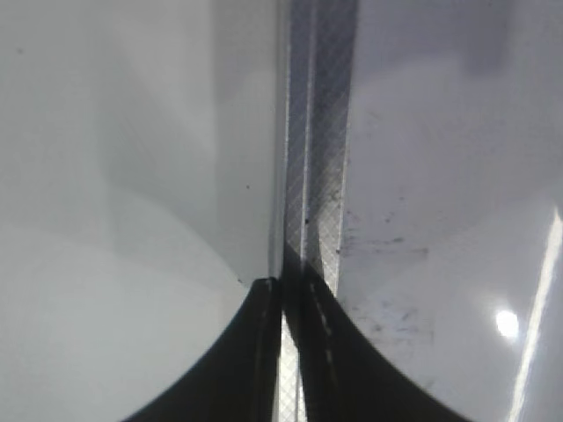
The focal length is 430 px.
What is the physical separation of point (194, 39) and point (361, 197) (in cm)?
6.0

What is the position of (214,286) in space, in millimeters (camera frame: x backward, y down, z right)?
(-130, 27, -20)

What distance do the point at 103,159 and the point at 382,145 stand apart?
7.4cm

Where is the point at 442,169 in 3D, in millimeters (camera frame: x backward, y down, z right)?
(-121, -8, 45)

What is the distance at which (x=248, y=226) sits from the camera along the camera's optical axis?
12.5 centimetres

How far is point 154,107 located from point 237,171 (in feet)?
0.089

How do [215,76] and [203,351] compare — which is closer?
[215,76]

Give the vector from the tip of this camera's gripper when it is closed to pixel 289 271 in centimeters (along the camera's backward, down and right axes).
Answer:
(-0.3, -1.0, 0.0)

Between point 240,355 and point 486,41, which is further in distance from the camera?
point 486,41

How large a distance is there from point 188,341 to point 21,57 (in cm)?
9.1

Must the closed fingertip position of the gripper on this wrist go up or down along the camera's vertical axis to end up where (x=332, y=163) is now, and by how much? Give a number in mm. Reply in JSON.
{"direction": "up", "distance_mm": 41}

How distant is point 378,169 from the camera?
0.390ft

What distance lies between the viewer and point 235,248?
0.127 meters

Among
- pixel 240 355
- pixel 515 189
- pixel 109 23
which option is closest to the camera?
pixel 240 355

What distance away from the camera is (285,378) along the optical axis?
0.451 ft

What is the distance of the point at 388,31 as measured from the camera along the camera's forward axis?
0.351 feet

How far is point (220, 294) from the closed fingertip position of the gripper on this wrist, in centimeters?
2.4

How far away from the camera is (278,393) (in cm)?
14.0

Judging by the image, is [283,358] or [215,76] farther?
[283,358]

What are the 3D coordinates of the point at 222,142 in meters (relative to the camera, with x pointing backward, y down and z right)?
(-0.116, -0.014, -0.016)

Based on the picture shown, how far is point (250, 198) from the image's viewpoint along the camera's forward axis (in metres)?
0.122

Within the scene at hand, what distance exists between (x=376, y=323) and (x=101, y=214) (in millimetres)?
88

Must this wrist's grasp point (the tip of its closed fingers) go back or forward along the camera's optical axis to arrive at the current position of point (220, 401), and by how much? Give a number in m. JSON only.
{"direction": "back", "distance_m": 0.055}

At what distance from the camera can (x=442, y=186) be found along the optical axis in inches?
4.86

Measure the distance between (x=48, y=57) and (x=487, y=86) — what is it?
110 mm

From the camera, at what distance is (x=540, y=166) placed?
0.126 meters

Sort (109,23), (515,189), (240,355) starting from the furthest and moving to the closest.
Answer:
(515,189) → (109,23) → (240,355)
